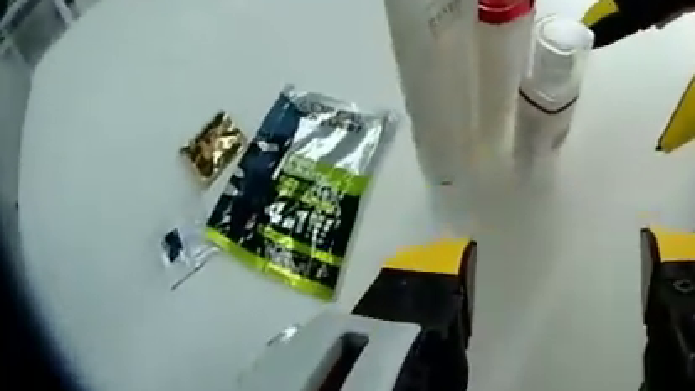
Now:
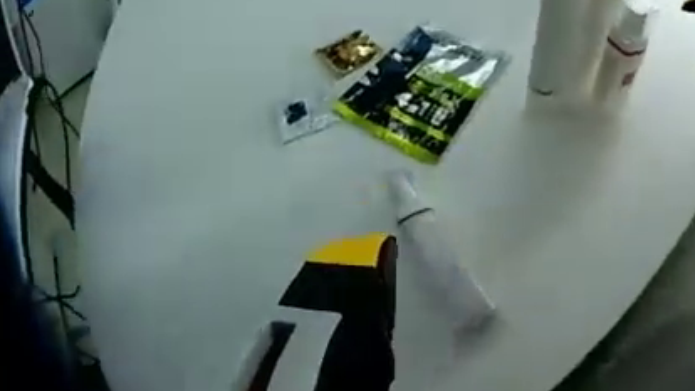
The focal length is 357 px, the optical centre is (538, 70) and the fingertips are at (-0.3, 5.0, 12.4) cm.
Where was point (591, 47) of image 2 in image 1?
[499, 101]
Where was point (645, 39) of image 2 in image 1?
[574, 87]
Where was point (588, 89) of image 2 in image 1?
[507, 150]
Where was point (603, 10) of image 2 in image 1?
[507, 46]
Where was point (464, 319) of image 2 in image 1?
out of view
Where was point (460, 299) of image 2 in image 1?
out of view
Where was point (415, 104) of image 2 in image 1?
[290, 217]
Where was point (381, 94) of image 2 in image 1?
[251, 208]
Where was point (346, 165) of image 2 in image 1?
[235, 316]
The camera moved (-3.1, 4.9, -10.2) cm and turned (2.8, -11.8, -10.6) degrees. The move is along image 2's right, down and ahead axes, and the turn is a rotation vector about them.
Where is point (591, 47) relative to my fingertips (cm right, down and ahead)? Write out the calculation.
Same point in image 1: (499, 101)
Lens distortion: small
With the camera's turn undone = (499, 101) rotated by (-2.8, 11.8, 10.6) degrees = (566, 118)
Shift in y = 118 − 47 = 71 px
Pixels from centre = 118 − 70 = 48 px
Depth = (focal length × move down − pixels from centre × move ahead) ÷ shift = (357 × 4.9 − 48 × (-10.2)) ÷ 71 = (1749.3 − (-489.6)) ÷ 71 = 2238.9 ÷ 71 = 31.5 cm
Right of the camera = (x − centre x) × depth ÷ focal length = (591 − 538) × 31.5 ÷ 357 = 4.7 cm
Down from the camera = (y − centre y) × depth ÷ focal length = (47 − 70) × 31.5 ÷ 357 = -2.0 cm
From the fingertips = (right, down, depth) − fingertips = (4.7, -2.0, 31.5) − (-0.3, 5.0, 12.4) = (5.0, -7.0, 19.1) cm
If I closed now, would that point be between the fingertips? no
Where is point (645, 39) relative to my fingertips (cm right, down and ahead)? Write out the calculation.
Same point in image 1: (574, 87)
Lens distortion: small
With the camera's turn undone = (574, 87) rotated by (-2.8, 11.8, 10.6) degrees = (645, 119)
Shift in y = 119 − 39 = 80 px
Pixels from centre = 119 − 70 = 49 px
Depth = (focal length × move down − pixels from centre × move ahead) ÷ shift = (357 × 4.9 − 49 × (-10.2)) ÷ 80 = (1749.3 − (-499.8)) ÷ 80 = 2249.1 ÷ 80 = 28.1 cm
Right of the camera ≈ 8.7 cm
Down from the camera ≈ -2.5 cm
From the fingertips = (right, down, depth) − fingertips = (8.7, -2.5, 28.1) − (-0.3, 5.0, 12.4) = (9.0, -7.5, 15.7) cm
If I closed now, would that point be between the fingertips? no
